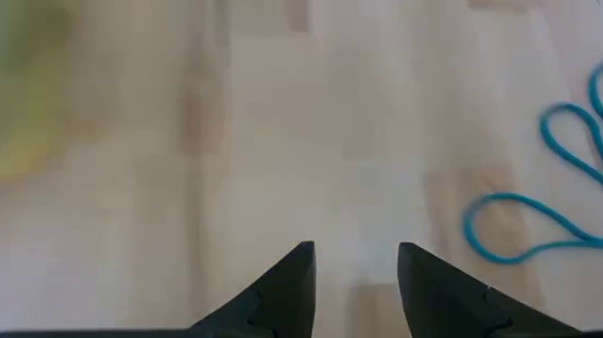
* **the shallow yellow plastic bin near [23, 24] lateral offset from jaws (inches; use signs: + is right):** -6
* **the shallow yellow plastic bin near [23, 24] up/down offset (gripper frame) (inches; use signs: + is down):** -3
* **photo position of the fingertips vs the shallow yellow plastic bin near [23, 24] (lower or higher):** lower
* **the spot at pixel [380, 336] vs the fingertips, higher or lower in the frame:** lower
